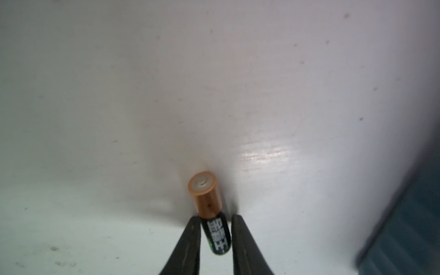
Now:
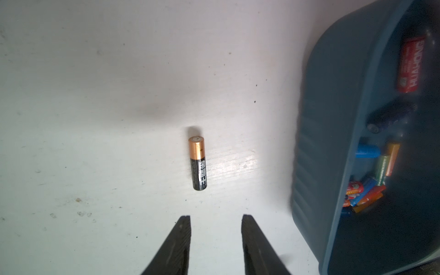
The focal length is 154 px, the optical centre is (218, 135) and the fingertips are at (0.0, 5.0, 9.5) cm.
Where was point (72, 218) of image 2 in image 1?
[48, 269]
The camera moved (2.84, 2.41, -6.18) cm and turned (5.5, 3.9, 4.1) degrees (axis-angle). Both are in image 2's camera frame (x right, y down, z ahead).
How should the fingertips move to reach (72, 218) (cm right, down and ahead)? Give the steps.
Same point in image 1: (48, 269)
Lens distortion: small
Corrected for the turn = (48, 269) rotated by (-5.5, -3.9, -4.1) degrees = (15, 327)
Shift in y = 327 − 218 = 109 px
Pixels from centre = 327 − 135 = 192 px
Depth = (focal length × move down − pixels from centre × move ahead) / shift = (154 × 2.41 − 192 × (-6.18)) / 109 = (371.14 − (-1186.56)) / 109 = 1557.7 / 109 = 14.3 cm
Right of the camera ≈ -13.6 cm
Down from the camera ≈ 7.3 cm
Offset = (right, down, depth) − fingertips = (-13.6, 7.3, 14.3) − (0.0, 5.0, 9.5) = (-13.6, 2.3, 4.8) cm
Would the fingertips close on that exact spot? no
